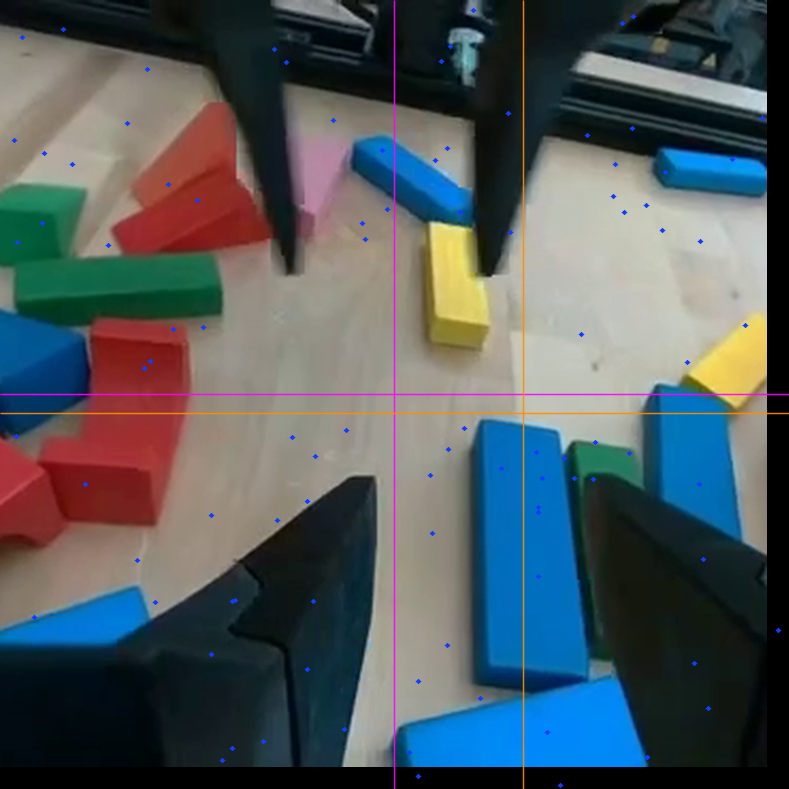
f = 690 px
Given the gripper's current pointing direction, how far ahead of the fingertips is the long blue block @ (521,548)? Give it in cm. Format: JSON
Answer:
{"answer_cm": 8.6}
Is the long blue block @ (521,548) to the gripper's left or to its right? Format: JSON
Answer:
{"answer": "right"}
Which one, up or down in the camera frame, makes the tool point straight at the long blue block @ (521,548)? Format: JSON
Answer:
{"answer": "down"}
